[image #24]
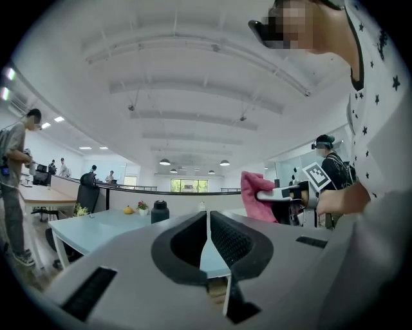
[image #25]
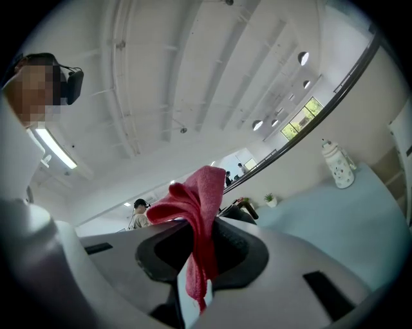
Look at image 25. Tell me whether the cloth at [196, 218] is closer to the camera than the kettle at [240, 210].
Yes.
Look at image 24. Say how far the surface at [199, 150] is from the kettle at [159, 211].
18.0 ft.
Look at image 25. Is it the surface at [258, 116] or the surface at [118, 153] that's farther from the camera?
The surface at [258, 116].
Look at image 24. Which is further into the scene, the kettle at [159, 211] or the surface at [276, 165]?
The surface at [276, 165].
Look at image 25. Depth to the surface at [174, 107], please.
7.9 ft.
